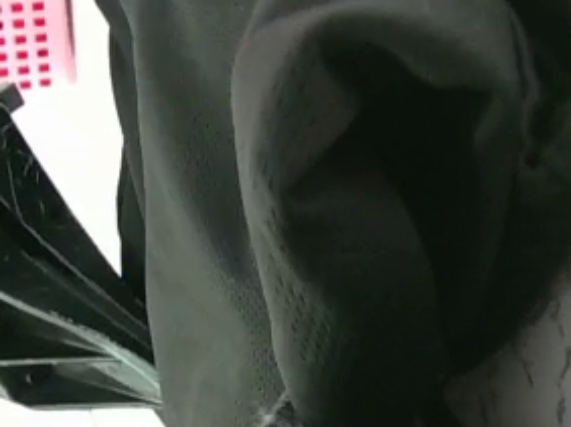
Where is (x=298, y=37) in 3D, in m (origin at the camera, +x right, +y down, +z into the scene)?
(0.002, -0.020, 0.094)

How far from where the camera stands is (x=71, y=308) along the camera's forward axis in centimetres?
25.7

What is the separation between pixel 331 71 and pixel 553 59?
0.092ft

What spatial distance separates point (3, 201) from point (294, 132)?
0.187 meters

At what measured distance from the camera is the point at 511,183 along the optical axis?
0.315 feet

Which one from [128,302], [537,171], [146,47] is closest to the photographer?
[537,171]

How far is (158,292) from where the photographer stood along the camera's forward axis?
0.707 feet

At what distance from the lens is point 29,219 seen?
0.264 m

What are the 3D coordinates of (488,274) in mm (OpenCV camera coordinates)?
(27, 8, 103)

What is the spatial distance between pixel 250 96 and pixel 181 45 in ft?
0.248

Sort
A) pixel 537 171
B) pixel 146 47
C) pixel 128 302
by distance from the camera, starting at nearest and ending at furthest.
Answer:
1. pixel 537 171
2. pixel 146 47
3. pixel 128 302

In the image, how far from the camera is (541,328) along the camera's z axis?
109 mm

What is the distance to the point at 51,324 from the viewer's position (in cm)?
26.8

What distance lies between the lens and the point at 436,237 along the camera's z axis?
0.336ft

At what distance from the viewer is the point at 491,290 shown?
107 millimetres

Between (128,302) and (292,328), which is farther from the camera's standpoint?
(128,302)

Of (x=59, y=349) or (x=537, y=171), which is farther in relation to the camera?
(x=59, y=349)

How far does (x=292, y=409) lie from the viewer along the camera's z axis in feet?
0.373

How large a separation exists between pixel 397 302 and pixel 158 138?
9.8 centimetres

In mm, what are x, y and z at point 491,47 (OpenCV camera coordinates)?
(24, -19, 92)

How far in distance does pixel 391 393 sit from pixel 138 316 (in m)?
0.171

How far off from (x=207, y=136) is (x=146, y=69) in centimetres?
2.5

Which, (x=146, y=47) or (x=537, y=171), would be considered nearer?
(x=537, y=171)
